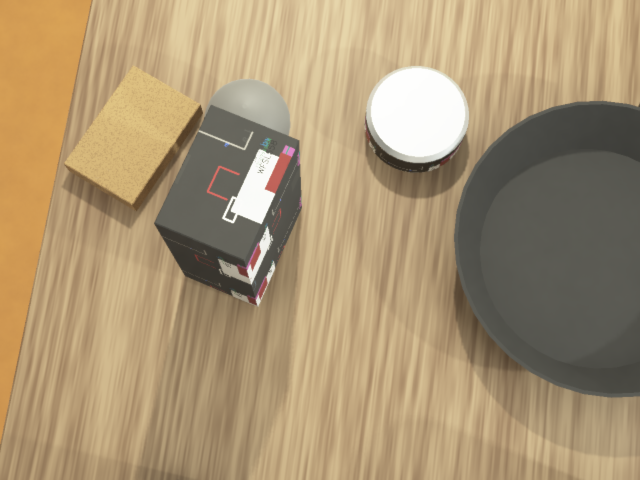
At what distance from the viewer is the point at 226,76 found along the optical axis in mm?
869

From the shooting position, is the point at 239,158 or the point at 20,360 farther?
the point at 20,360

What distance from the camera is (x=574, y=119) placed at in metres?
0.83

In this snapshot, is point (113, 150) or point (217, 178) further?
point (113, 150)

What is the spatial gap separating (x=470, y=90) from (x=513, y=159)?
0.08 m

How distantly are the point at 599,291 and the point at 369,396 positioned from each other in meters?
0.21

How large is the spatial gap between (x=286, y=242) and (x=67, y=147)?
0.670 ft

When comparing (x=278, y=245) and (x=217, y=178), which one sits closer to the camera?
(x=217, y=178)

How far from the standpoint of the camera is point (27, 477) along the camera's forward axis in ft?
2.58

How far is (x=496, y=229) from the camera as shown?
833 millimetres

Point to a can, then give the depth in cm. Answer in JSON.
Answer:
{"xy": [416, 119], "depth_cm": 82.3}

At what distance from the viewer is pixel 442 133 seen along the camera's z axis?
82.0 cm

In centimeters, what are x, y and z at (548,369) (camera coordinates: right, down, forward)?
(17.7, 10.0, 77.9)

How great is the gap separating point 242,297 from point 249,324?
0.083ft

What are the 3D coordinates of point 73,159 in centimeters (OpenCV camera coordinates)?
(-20.3, -6.6, 82.7)

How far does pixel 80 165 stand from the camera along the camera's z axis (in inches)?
32.52

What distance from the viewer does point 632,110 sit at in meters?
0.82

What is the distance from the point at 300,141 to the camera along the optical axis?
0.85 metres
